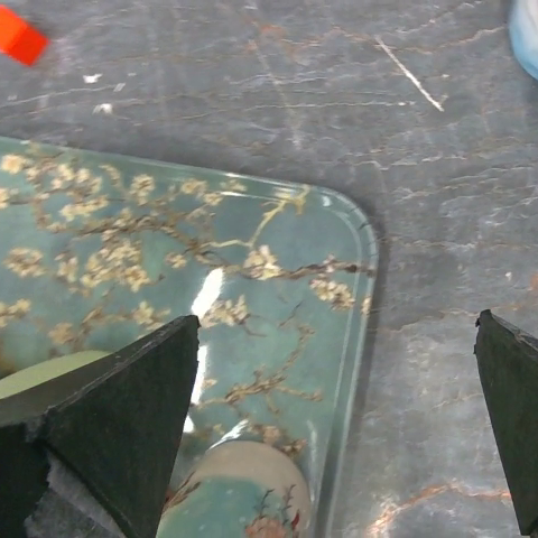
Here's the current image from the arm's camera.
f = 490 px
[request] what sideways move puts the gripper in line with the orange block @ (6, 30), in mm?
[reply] 231 mm left
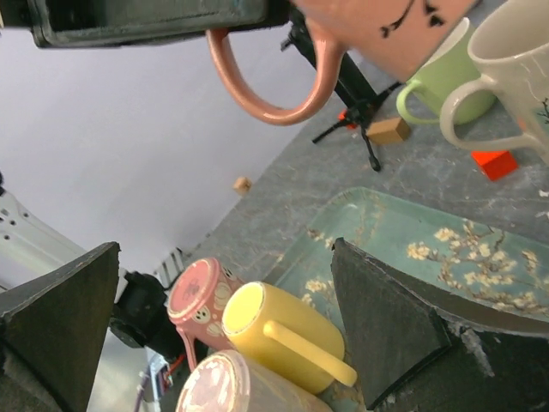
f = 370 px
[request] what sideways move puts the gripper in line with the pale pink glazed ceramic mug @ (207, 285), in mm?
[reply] 22 mm left
